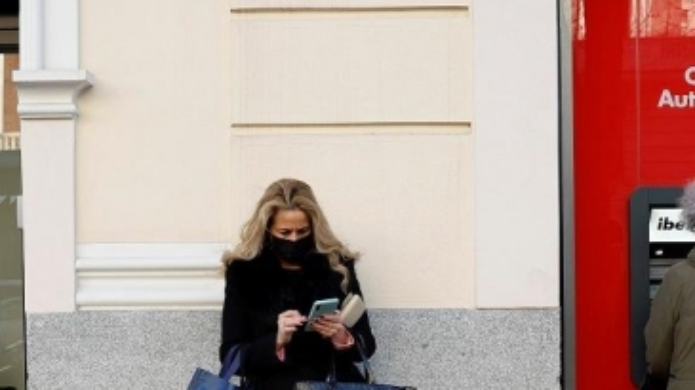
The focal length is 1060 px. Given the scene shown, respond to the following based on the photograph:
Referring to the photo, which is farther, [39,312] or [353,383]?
[39,312]

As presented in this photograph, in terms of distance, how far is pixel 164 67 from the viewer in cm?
478

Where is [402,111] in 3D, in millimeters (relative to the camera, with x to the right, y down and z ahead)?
(246, -368, 4727)

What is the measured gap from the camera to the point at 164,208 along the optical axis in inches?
186

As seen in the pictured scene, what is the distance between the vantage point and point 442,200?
4.69m

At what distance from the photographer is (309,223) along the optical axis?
4150mm

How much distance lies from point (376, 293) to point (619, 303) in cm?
119

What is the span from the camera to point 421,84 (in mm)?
4735

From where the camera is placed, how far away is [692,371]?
4194mm

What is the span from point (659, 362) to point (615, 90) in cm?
139

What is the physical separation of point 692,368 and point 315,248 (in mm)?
1595

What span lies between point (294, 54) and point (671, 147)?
1829 mm

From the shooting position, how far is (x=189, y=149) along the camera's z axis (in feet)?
15.6

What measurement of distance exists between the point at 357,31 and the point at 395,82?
0.94 feet

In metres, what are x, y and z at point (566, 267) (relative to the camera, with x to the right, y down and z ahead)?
(1.03, 0.34, 4.91)

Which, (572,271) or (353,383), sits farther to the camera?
(572,271)

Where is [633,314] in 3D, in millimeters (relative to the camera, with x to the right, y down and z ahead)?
(1327, 557, 4852)

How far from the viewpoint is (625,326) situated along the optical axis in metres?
4.91

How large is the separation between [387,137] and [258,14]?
800 millimetres

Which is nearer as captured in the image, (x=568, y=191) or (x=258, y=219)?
(x=258, y=219)

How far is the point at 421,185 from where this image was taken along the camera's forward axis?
469cm
